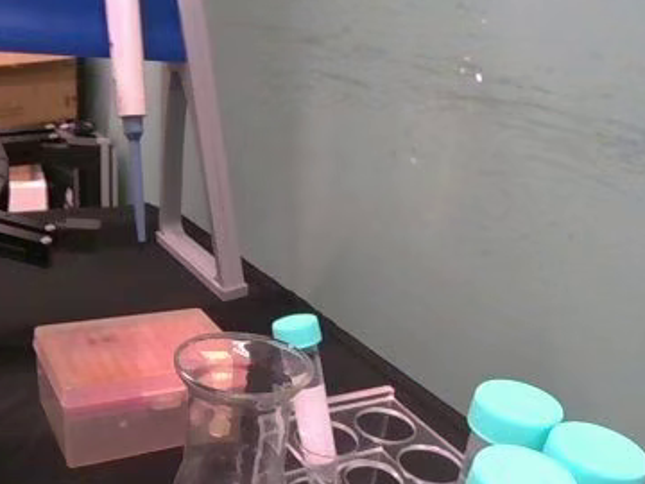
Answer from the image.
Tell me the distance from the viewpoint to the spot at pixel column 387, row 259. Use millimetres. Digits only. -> 972
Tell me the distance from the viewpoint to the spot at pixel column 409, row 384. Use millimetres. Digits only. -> 538
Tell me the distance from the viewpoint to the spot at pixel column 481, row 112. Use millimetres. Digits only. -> 826
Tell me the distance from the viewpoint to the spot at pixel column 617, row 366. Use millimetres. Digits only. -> 709
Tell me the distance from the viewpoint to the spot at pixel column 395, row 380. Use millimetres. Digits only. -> 542
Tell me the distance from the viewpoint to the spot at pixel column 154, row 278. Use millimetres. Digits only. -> 664
